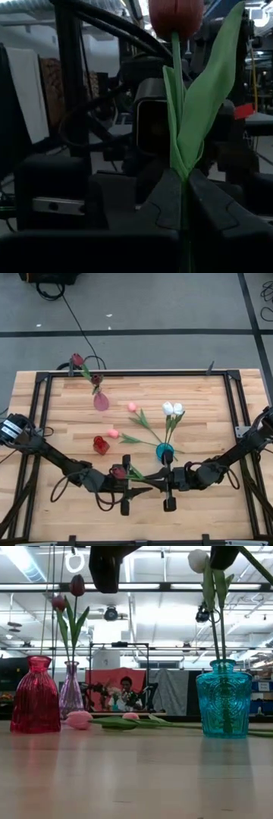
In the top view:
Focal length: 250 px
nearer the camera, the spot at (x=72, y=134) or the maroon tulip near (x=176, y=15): the maroon tulip near (x=176, y=15)
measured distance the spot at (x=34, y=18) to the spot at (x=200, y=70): 5.07 m
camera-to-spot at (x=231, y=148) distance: 0.52 m
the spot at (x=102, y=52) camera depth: 5.07 m
